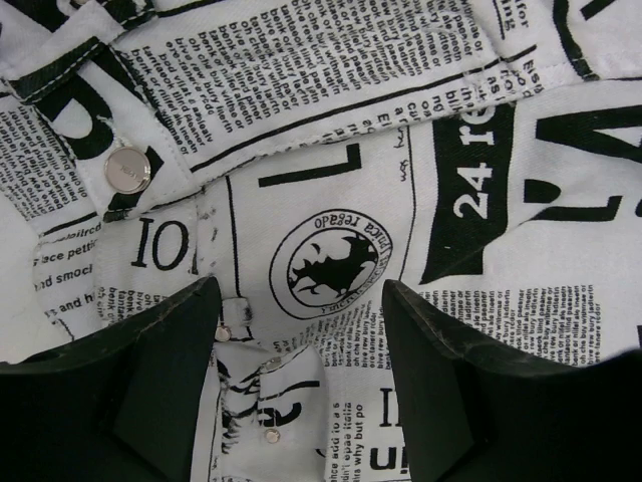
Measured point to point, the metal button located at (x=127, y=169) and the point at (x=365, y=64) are 3.8 inches apart.
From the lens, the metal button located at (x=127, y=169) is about 5.5 inches away.
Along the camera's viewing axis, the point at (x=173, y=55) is 5.0 inches out.
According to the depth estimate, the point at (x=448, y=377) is 2.8 inches from the camera.
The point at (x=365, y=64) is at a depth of 5.2 inches.
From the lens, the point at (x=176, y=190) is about 5.6 inches away.
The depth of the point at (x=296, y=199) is 5.8 inches.
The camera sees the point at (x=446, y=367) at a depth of 2.8 inches.
